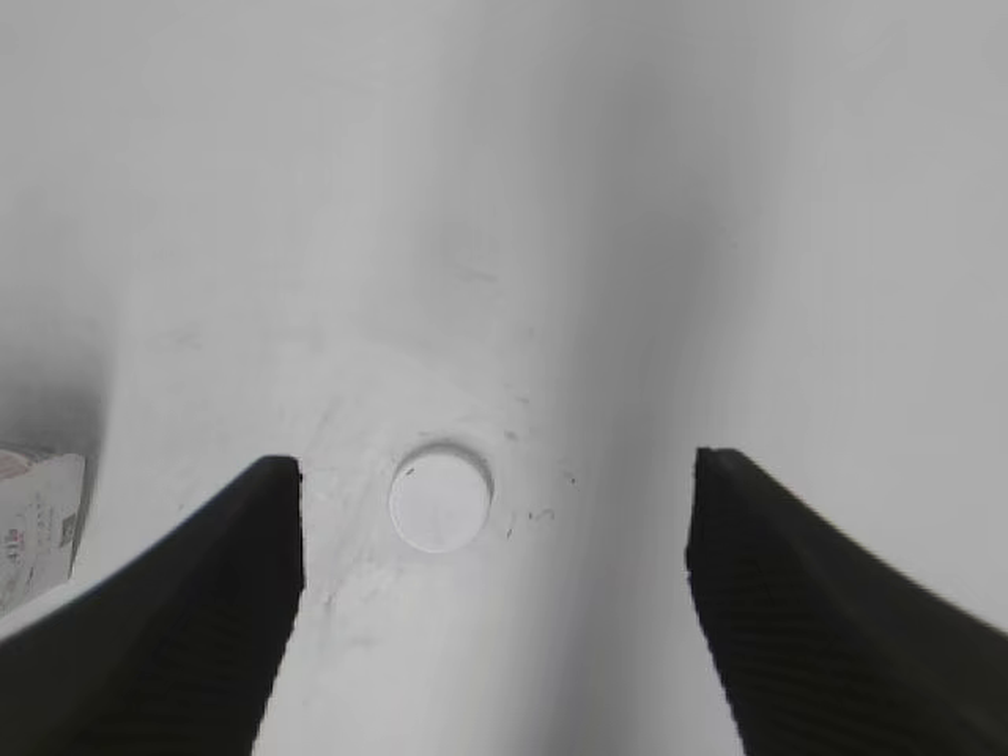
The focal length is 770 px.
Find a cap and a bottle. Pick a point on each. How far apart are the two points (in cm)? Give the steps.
Cap: pixel (440, 496), depth ~ 30.3 cm
Bottle: pixel (37, 518), depth ~ 26.6 cm
Gap across the image ~ 13.4 cm
Depth gap = 30.3 - 26.6 = 3.7 cm
Total distance = sqrt(gap across the image**2 + depth gap**2) = sqrt(13.4**2 + 3.7**2) = 13.9 cm
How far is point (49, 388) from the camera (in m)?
0.296
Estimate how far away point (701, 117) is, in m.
0.293
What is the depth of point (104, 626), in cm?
7.5
